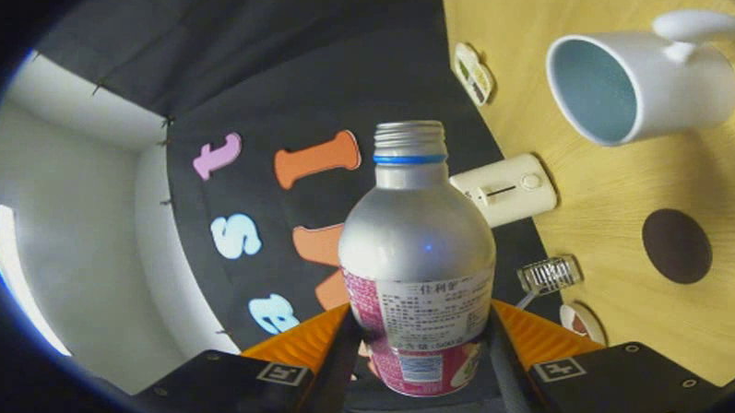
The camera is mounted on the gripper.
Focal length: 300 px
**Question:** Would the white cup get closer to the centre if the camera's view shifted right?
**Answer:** Yes.

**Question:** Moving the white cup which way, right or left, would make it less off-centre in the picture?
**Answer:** Left.

